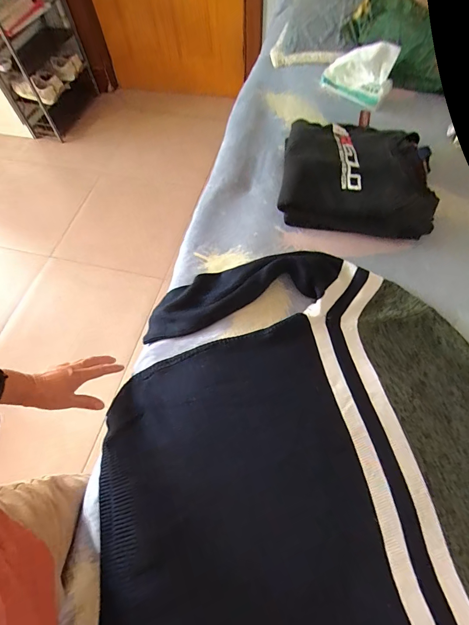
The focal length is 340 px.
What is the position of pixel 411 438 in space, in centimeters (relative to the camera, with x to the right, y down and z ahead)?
(27.2, 19.3, 51.6)

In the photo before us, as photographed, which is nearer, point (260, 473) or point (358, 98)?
point (260, 473)

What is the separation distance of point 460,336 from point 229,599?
55.5cm

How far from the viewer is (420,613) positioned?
0.407m

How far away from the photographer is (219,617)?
0.423 metres

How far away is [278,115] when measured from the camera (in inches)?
37.15

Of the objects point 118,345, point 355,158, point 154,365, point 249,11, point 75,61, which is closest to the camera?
point 154,365

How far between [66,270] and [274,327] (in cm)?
141.0

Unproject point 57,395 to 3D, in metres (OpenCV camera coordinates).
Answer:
(-0.272, 0.128, 0.518)

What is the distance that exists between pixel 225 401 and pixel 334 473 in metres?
0.190

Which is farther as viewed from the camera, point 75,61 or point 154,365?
point 75,61

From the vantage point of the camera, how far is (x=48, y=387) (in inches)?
20.09

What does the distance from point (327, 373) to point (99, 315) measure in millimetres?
1141

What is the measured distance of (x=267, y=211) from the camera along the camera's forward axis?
2.542ft

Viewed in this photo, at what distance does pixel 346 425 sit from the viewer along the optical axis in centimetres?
52.6

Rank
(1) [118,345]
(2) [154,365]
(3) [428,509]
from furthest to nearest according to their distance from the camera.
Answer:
(1) [118,345]
(2) [154,365]
(3) [428,509]

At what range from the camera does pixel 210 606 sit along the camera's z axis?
1.403 feet

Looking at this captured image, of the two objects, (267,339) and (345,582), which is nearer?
(345,582)

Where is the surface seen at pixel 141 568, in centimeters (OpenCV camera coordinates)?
(-12.4, 34.1, 44.7)

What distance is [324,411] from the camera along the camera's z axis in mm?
532

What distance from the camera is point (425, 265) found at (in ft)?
2.297

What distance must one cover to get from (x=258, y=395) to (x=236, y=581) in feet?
0.798

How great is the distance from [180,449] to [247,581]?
0.625 feet
